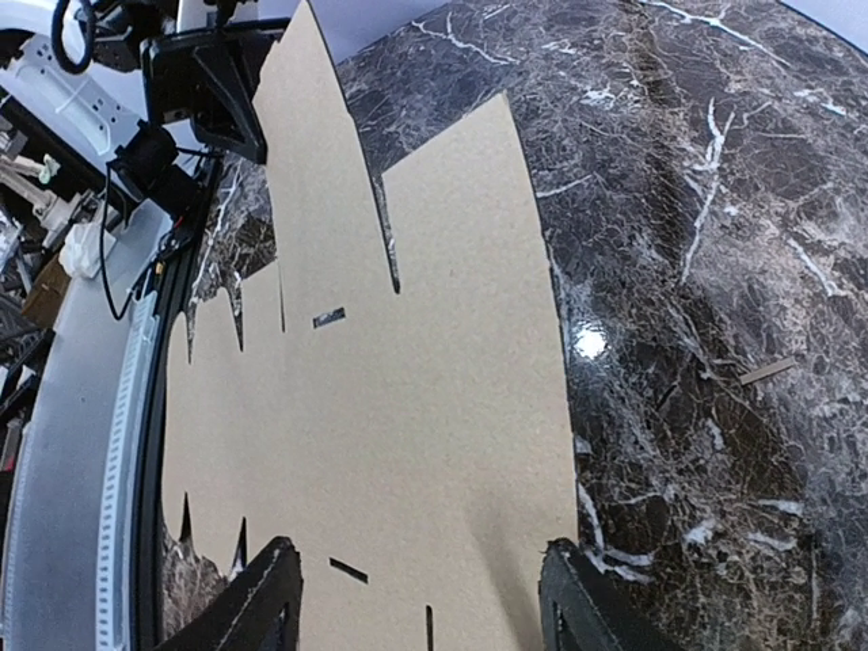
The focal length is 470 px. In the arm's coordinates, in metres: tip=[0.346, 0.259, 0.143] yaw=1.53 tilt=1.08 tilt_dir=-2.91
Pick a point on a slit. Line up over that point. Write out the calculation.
Slit: pixel (335, 315)
Going straight down, the gripper lands at: (547, 572)
Gap right in the image ≈ -0.053 m
Gap up in the image ≈ 0.097 m
Image right, in the arm's axes = (cos(yaw), sin(yaw)) = (cos(1.53), sin(1.53)) = (0.041, 0.999)
Image up, in the arm's axes = (-sin(yaw), cos(yaw)) = (-0.999, 0.041)
Move = gap right × image right + gap up × image up = -0.053 × (0.041, 0.999) + 0.097 × (-0.999, 0.041) = (-0.099, -0.049) m
Goal = tip + move = (0.346, 0.259) + (-0.099, -0.049) = (0.247, 0.210) m
Length of the move = √((-0.099)² + (-0.049)²) = 0.110 m
Lined up to begin with (within 0.02 m)? 0.110 ≥ 0.02, so no
